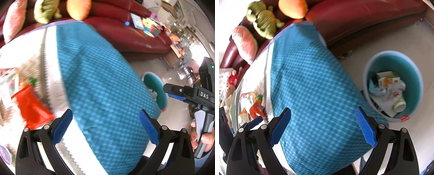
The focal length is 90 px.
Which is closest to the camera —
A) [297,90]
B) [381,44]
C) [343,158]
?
[343,158]

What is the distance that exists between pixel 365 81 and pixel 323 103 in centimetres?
14.0

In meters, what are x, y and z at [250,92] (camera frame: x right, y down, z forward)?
(-0.348, 0.028, 0.306)

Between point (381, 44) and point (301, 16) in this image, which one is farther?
point (381, 44)

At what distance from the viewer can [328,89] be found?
21.6cm

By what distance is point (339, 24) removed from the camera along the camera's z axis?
0.42 metres

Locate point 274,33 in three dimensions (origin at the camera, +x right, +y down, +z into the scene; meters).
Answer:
(-0.465, -0.475, 0.592)

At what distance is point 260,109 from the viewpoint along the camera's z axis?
26.7cm

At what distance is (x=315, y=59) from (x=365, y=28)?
1.648 ft

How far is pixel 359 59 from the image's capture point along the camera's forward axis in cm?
72.7

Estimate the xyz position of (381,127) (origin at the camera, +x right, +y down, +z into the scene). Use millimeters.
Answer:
(54, 40, 69)

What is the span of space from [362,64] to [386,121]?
2.038 feet

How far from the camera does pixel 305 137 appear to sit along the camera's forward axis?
0.651 feet

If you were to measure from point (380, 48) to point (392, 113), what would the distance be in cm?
69.5

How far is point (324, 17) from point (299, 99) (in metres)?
0.52

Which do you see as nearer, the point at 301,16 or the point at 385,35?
the point at 301,16

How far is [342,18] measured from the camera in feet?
1.34

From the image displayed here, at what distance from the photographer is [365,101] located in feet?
0.67

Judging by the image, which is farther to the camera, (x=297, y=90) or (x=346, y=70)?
(x=346, y=70)

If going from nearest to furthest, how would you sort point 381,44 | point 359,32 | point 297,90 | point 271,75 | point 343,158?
point 343,158 → point 297,90 → point 271,75 → point 359,32 → point 381,44

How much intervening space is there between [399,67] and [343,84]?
26.8 cm

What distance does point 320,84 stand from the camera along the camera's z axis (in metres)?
0.23

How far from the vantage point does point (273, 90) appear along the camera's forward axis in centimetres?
28.7
